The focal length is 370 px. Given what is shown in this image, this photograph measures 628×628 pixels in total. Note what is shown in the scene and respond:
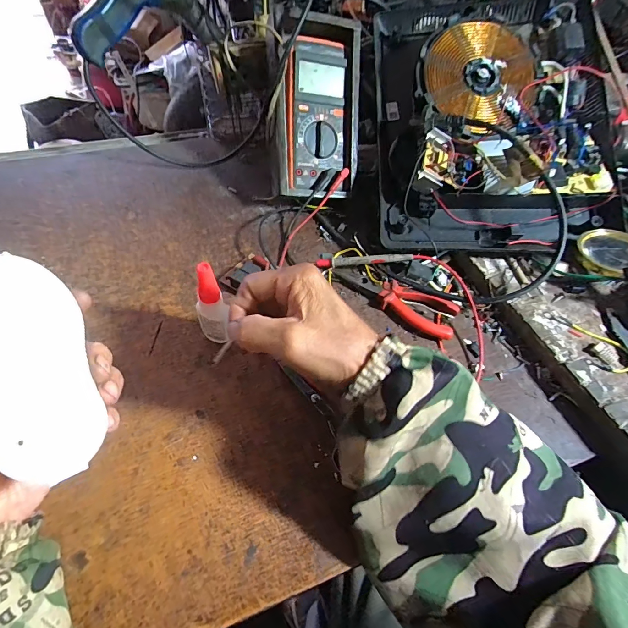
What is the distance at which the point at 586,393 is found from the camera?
1.167 feet

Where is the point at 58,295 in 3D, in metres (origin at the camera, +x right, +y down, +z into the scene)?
(-0.148, -0.011, 0.212)

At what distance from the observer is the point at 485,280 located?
438mm

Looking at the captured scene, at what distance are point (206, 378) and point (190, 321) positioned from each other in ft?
0.227

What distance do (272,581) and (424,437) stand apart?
156 millimetres

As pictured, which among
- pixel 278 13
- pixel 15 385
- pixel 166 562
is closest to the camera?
pixel 15 385

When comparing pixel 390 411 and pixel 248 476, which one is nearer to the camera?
pixel 390 411

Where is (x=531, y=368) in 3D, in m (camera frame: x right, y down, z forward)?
(0.237, 0.060, 0.400)

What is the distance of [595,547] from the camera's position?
9.44 inches

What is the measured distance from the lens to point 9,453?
179mm

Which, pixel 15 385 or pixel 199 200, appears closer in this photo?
pixel 15 385

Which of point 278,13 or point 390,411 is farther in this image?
point 278,13

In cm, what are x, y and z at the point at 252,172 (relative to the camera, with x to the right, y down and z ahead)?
(-9.0, -20.9, 54.0)

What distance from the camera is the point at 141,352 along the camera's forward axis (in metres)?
0.361

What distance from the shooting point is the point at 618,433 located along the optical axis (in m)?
0.333

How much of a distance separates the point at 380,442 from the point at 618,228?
0.449 metres

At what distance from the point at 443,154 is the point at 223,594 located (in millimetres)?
473

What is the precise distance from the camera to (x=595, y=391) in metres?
0.354

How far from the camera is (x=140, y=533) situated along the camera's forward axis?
0.909 feet

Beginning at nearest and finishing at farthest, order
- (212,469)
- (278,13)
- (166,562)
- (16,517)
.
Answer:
(16,517), (166,562), (212,469), (278,13)

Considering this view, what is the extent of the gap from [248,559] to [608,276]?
1.482 feet

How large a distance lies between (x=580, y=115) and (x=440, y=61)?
8.81 inches

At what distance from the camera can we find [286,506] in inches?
11.72
